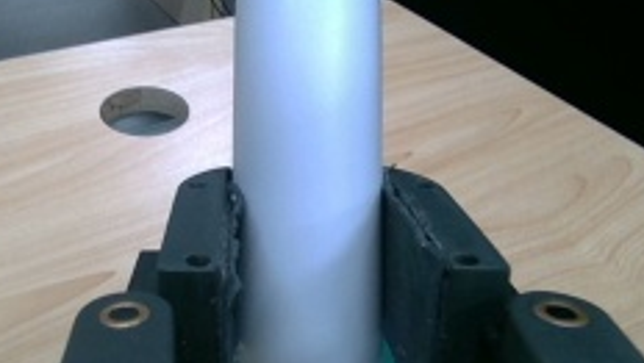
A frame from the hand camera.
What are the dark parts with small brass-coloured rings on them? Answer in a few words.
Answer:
The gripper's jaws
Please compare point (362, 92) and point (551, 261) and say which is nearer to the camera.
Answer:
Point (362, 92)
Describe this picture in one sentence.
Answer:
Two dark gripper jaws hold a smooth, pale upright cylinder above a light wood-grain table with a round hole in it.
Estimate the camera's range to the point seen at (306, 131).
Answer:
94 millimetres
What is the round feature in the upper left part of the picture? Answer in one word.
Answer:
Hole
